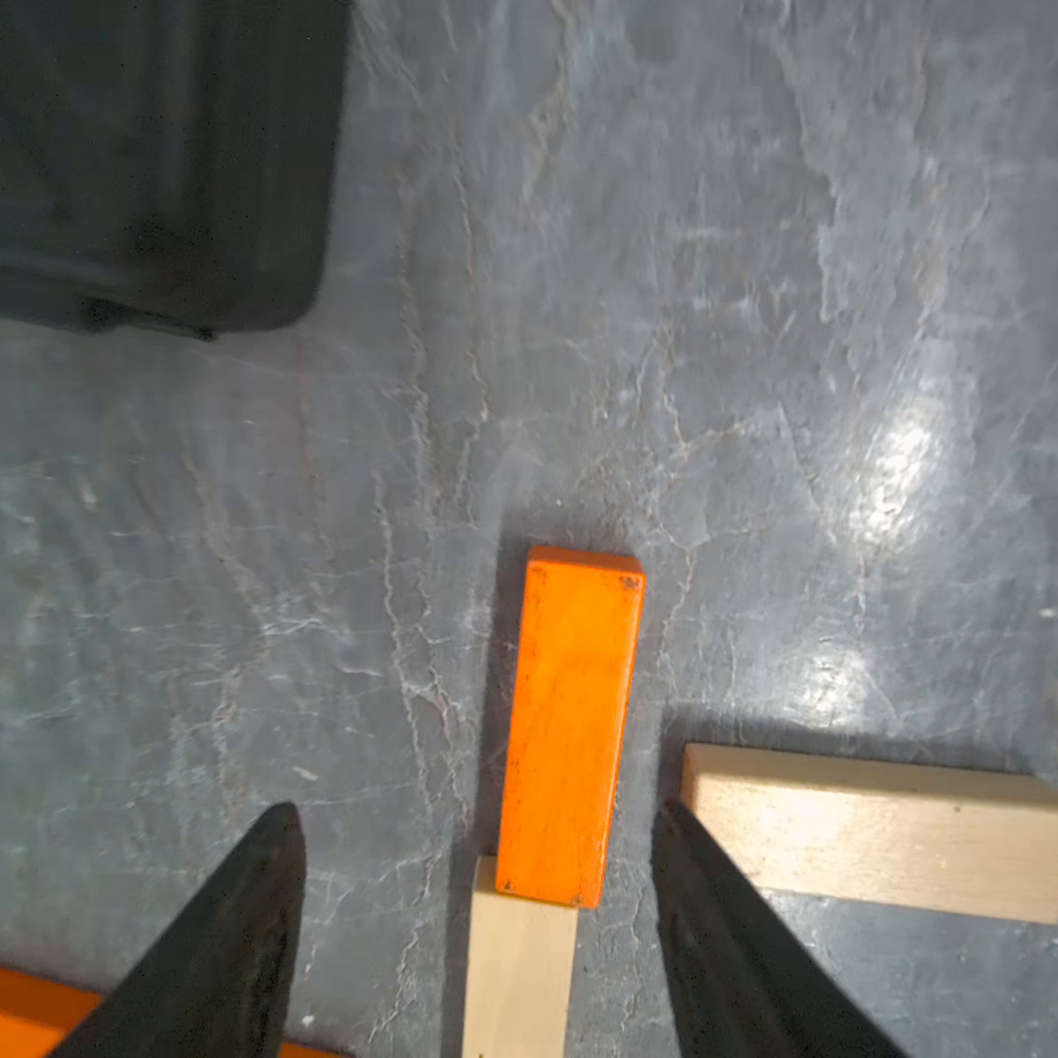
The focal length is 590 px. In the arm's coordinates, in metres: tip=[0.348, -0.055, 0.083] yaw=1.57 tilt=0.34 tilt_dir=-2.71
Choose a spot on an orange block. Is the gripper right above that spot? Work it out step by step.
Orange block: pixel (569, 723)
Going straight down, the gripper lands at: (517, 685)
Error right in the picture ≈ 0.013 m
Error up in the picture ≈ -0.009 m
Picture right, in the arm's axes = (cos(yaw), sin(yaw)) = (cos(1.57), sin(1.57)) = (0.001, 1.000)
Picture up, in the arm's axes = (-sin(yaw), cos(yaw)) = (-1.000, 0.001)
Move = error right × picture right + error up × picture up = 0.013 × (0.001, 1.000) + (-0.009) × (-1.000, 0.001) = (0.009, 0.013) m
Target = tip + move = (0.348, -0.055) + (0.009, 0.013) = (0.357, -0.042) m
Distance to move = √(0.009² + 0.013²) = 0.016 m
Lined up (within 0.02 m)? 0.016 < 0.02, so yes
